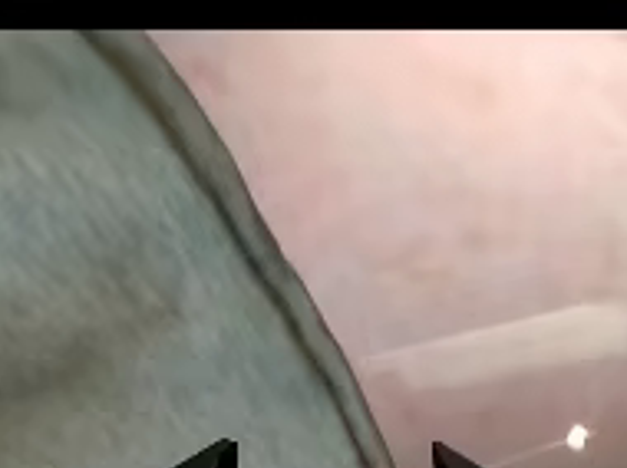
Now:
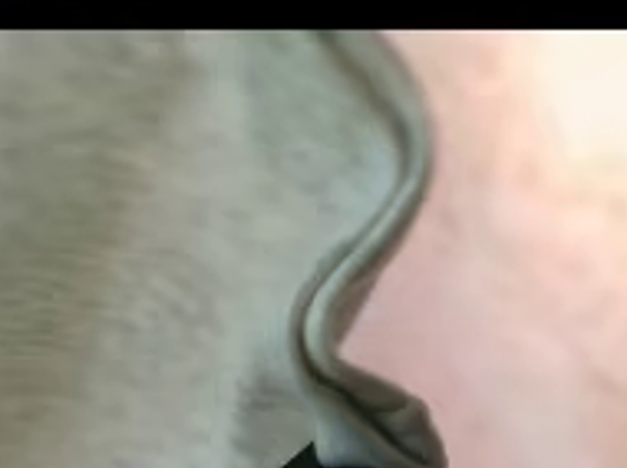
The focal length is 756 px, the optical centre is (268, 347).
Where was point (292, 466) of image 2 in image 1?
on the gripper
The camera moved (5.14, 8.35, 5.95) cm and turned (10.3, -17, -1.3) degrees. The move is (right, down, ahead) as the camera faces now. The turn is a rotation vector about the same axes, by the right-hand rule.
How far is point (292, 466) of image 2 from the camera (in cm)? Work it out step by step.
Same point in image 1: it moves with the camera, so can't triangulate
Estimated depth ~ 14.7 cm
